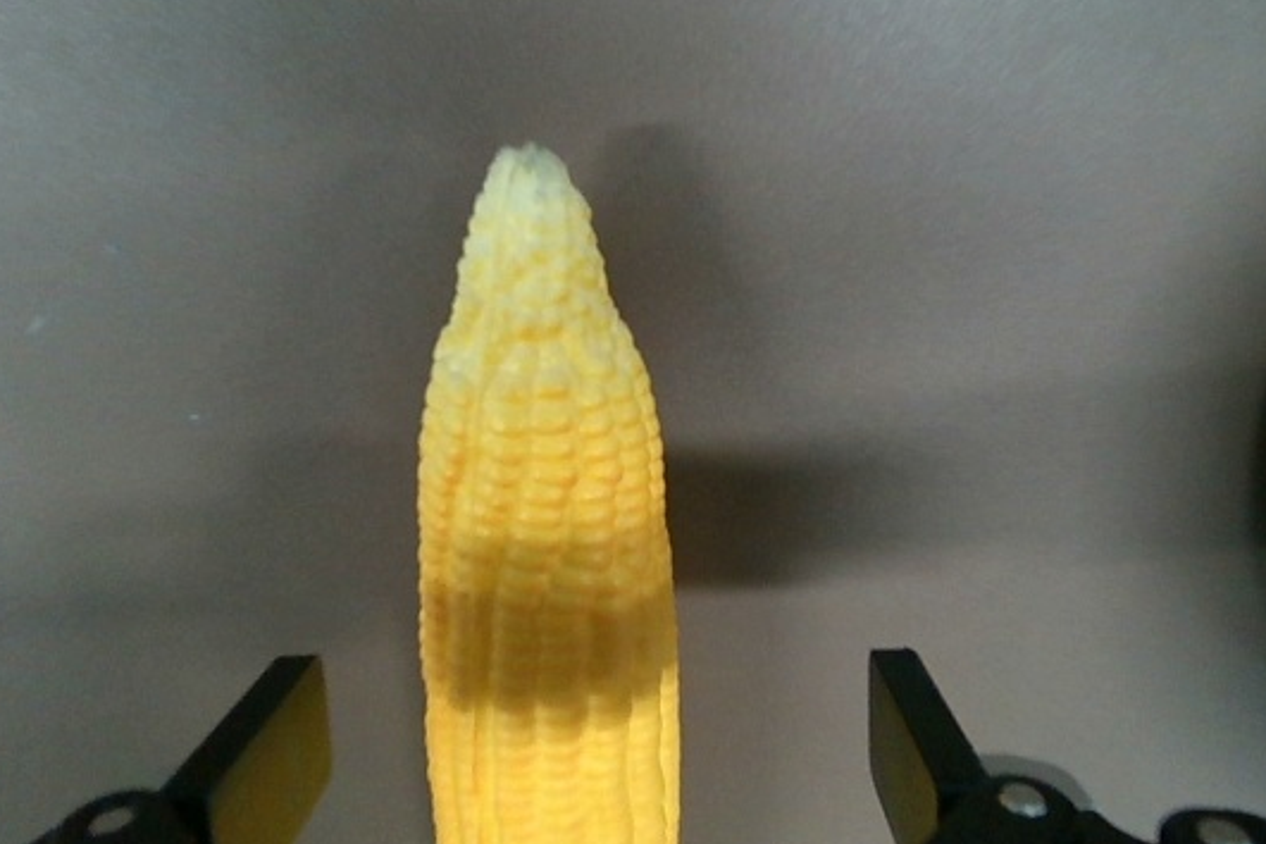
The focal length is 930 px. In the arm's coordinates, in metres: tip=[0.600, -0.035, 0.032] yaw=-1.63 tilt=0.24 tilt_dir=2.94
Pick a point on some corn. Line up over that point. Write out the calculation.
Corn: pixel (547, 625)
Going straight down, the gripper lands at: (600, 666)
Error right in the picture ~ -0.006 m
Error up in the picture ~ 0.019 m
Picture right, in the arm's axes = (cos(yaw), sin(yaw)) = (cos(-1.63), sin(-1.63)) = (-0.059, -0.998)
Picture up, in the arm's axes = (-sin(yaw), cos(yaw)) = (0.998, -0.059)
Move = error right * picture right + error up * picture up = -0.006 * (-0.059, -0.998) + 0.019 * (0.998, -0.059) = (0.019, 0.005) m
New position = tip + move = (0.600, -0.035) + (0.019, 0.005) = (0.619, -0.030) m
Length of the move = sqrt(0.019**2 + 0.005**2) = 0.01965 m
Lined up before moving (within 0.02 m)? 0.01965 < 0.02, so yes
